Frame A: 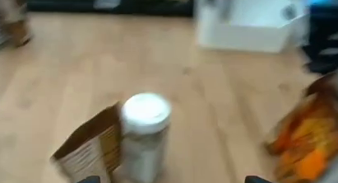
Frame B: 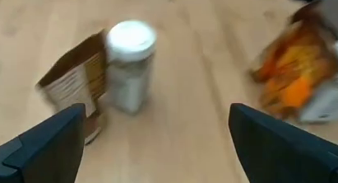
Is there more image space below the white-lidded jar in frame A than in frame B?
no

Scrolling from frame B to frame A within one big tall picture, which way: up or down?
up

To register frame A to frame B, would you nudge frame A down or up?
up

